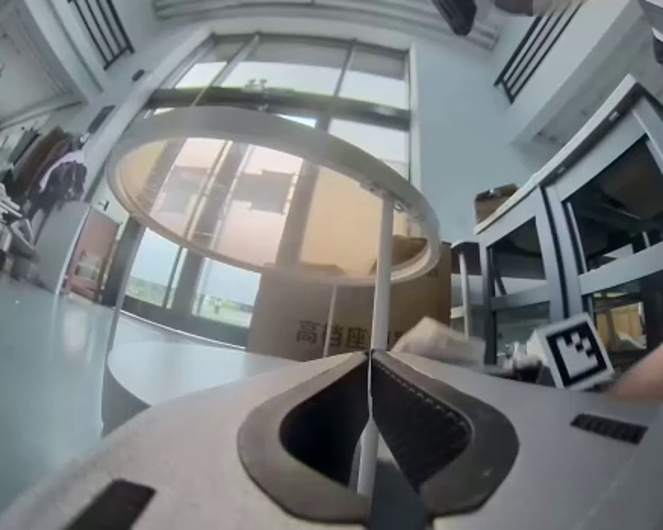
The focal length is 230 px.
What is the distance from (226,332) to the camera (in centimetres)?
173.1

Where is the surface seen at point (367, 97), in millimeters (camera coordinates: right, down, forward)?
(405, -2113, 2421)

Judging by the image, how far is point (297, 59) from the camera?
2654 mm

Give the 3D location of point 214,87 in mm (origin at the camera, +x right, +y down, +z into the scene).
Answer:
(-1587, -2216, 2316)

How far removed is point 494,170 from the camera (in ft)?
5.942

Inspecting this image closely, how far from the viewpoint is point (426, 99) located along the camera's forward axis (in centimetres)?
206.5

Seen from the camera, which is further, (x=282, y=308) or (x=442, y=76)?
(x=442, y=76)

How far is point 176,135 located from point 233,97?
3071 mm

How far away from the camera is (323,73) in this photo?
2.546 meters

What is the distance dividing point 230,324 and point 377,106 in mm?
2733

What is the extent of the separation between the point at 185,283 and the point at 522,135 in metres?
3.675

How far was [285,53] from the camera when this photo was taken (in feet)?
8.894

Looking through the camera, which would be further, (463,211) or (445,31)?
(445,31)

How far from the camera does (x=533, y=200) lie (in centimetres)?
53.0

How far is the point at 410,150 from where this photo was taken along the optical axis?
2.100 m

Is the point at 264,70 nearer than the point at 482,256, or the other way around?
the point at 482,256

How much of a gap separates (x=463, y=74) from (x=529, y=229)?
3.203m

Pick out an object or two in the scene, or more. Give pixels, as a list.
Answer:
- slim white post (383,276)
